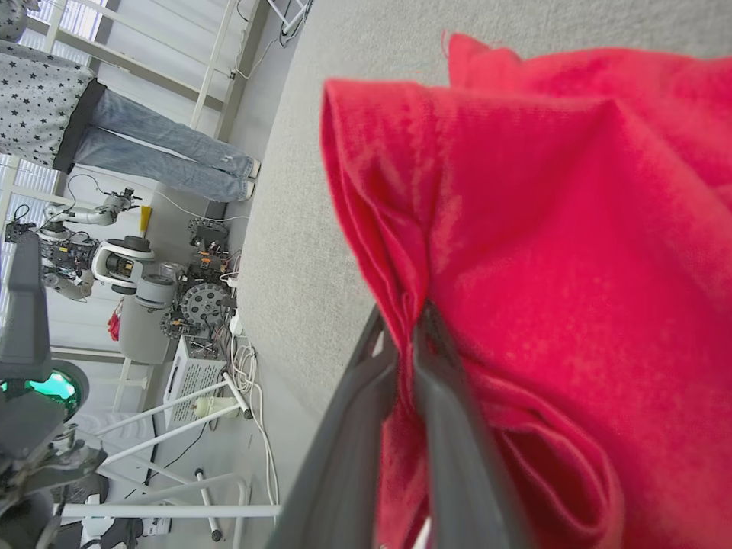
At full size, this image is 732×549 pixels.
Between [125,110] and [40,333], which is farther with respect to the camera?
[125,110]

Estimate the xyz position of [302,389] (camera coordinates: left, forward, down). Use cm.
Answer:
(5.0, 29.8, 9.0)

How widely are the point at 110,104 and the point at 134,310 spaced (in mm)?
835

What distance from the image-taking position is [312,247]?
30.8cm

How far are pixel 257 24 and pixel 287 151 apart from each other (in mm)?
2855

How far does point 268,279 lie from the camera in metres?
0.395

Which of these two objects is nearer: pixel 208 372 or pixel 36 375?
pixel 36 375

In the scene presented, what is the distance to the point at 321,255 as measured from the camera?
29.0 cm

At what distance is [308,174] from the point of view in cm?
33.7

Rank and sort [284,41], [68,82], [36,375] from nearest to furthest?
1. [36,375]
2. [68,82]
3. [284,41]

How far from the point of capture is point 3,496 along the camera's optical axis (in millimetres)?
182

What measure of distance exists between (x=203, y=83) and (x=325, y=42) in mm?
2658

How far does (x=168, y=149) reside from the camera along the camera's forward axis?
5.081 feet

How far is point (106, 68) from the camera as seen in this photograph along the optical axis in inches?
92.05

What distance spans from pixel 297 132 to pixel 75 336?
2.658m

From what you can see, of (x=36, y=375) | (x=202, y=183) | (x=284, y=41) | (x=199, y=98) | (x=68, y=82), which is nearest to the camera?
(x=36, y=375)

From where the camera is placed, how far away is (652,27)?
10.7 centimetres

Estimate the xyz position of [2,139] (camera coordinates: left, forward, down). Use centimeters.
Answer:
(118.7, 123.6, -44.2)

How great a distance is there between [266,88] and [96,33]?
1.112m

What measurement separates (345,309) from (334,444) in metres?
0.186

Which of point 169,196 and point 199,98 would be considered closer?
point 169,196

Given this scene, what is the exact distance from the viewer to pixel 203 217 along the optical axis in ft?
6.077

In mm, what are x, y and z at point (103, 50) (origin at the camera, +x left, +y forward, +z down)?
(1598, 2296, -1362)
